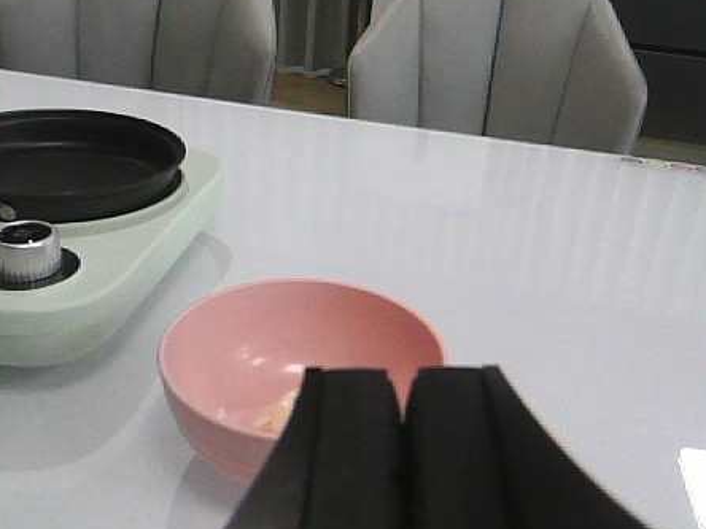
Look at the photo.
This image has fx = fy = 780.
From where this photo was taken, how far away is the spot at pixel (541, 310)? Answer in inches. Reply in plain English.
Around 21.5 inches.
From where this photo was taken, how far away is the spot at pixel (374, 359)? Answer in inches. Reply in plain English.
Around 16.3 inches.
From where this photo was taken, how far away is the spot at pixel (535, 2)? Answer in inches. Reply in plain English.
Around 50.3 inches.
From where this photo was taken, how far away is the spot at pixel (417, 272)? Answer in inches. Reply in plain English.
Around 22.9 inches.
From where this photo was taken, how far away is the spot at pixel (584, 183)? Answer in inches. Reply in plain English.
Around 31.2 inches.
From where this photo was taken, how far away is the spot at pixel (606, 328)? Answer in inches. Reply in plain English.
Around 21.0 inches.
